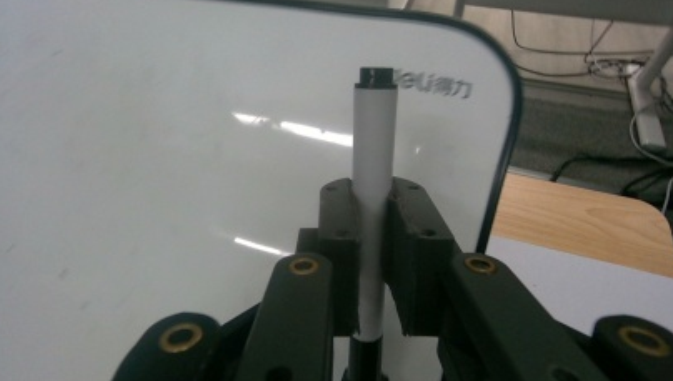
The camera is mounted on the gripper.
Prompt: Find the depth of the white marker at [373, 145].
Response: 9.0 centimeters

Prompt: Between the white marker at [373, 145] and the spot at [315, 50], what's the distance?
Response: 6.3 centimeters

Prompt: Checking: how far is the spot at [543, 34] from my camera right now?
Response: 173.3 centimeters

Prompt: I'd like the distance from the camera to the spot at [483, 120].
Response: 11.9 centimeters

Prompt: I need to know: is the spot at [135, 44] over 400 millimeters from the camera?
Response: no

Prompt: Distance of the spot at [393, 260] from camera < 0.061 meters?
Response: no

